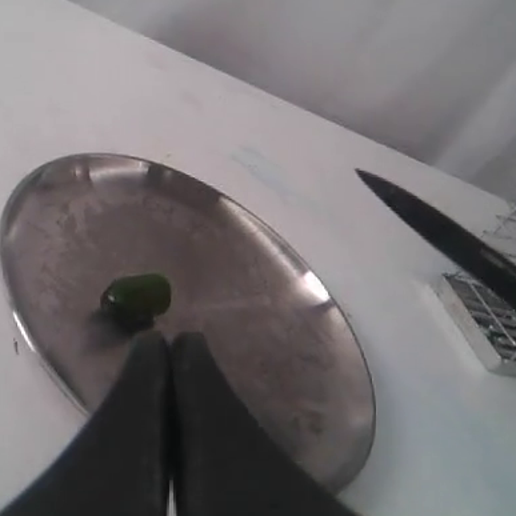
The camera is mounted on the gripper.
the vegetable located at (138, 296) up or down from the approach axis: Down.
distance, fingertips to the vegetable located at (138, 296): 9.3 in.
